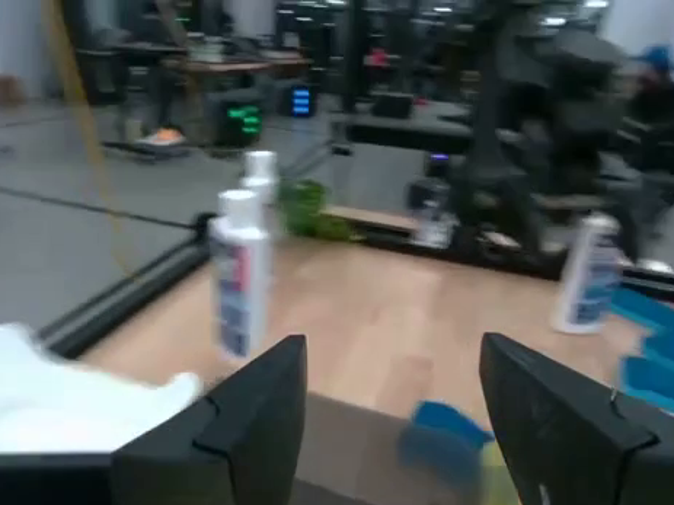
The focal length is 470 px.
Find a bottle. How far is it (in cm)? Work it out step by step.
Location: (591, 277)
Edge pixels: (565, 267), (617, 284)
Span in pixels = sqrt((617 - 565)**2 + (284 - 267)**2) = 55 px
Physical span ~ 6.9 cm
Depth = focal length * physical span / span in pixels = 470 * 6.9 / 55 = 59.0 cm
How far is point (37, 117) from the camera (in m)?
5.174
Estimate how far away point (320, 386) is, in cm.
46.9
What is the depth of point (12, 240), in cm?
267.6
